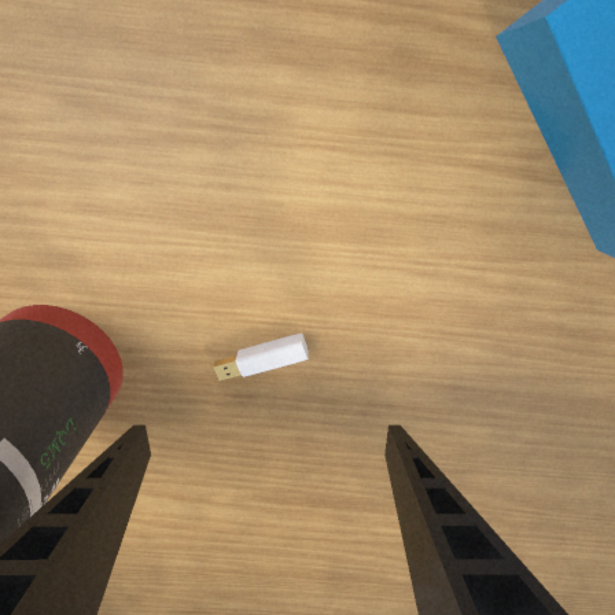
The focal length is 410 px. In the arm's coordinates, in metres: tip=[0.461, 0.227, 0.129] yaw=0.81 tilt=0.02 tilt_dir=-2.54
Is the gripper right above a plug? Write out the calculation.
Plug: pixel (262, 357)
Going straight down, the gripper lands at: (276, 360)
Offset right in the image: about -0.005 m
Offset up in the image: about 0.009 m
Image right, in the arm's axes = (cos(yaw), sin(yaw)) = (cos(0.81), sin(0.81)) = (0.689, 0.724)
Image up, in the arm's axes = (-sin(yaw), cos(yaw)) = (-0.724, 0.689)
Move = offset right * image right + offset up * image up = -0.005 * (0.689, 0.724) + 0.009 * (-0.724, 0.689) = (-0.010, 0.003) m
Target = tip + move = (0.461, 0.227) + (-0.010, 0.003) = (0.451, 0.230) m
Length of the move = sqrt((-0.010)^2 + 0.003^2) = 0.010 m
Lined up (within 0.02 m)? 0.010 < 0.02, so yes
